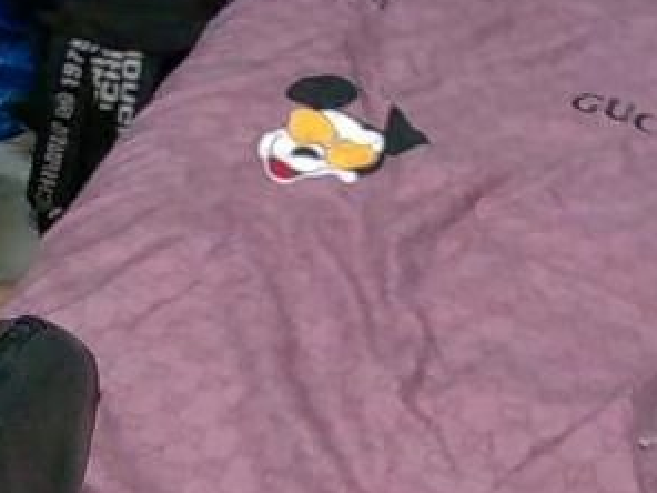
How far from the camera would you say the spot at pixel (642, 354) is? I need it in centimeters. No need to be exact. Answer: 48 centimeters
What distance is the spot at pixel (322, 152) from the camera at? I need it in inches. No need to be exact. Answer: 26 inches
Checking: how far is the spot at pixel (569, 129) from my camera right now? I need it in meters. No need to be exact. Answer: 0.65 meters
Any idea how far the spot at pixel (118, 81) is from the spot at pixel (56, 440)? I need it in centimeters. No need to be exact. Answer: 101 centimeters
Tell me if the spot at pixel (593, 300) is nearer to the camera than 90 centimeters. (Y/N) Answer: Y
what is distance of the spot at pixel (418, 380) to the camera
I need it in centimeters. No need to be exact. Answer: 48 centimeters
